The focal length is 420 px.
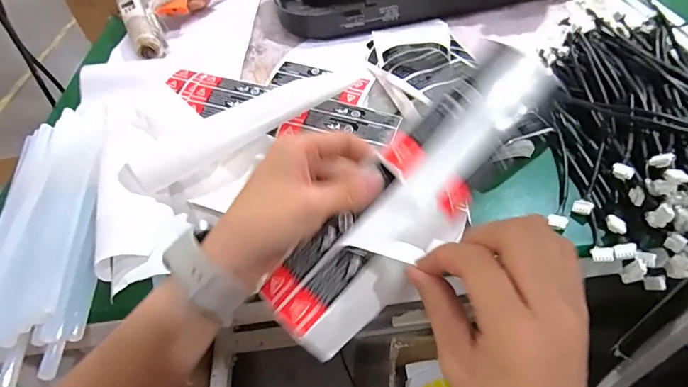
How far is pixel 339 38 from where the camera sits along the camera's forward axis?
22.51 inches

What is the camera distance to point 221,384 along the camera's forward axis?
991mm

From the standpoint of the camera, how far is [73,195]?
0.404m

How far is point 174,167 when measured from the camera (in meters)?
0.394

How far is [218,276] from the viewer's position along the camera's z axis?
0.233 metres

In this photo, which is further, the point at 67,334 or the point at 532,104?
the point at 67,334

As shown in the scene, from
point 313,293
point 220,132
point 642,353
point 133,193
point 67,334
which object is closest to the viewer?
point 313,293

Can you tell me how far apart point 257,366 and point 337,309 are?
83.8 cm

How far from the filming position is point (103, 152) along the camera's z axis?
0.434 metres

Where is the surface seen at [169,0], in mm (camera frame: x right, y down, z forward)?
(-276, -305, 658)

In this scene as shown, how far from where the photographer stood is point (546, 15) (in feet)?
1.900

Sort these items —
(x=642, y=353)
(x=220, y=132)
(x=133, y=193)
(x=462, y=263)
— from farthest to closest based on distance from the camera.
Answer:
(x=642, y=353) > (x=220, y=132) > (x=133, y=193) > (x=462, y=263)

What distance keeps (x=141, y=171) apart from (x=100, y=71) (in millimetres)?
244

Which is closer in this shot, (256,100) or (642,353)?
(256,100)

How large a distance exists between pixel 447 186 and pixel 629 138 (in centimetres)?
20.9

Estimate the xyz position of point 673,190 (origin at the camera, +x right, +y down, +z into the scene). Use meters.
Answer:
(0.255, -0.002, 0.322)

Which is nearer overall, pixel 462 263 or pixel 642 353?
pixel 462 263

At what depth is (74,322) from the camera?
1.071 ft

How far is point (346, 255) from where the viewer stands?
0.886ft

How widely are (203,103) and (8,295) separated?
25.8 cm

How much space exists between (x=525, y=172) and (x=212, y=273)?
1.045 ft

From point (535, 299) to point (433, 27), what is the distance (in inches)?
17.77

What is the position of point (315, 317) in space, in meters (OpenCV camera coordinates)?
(-0.018, 0.079, 0.265)
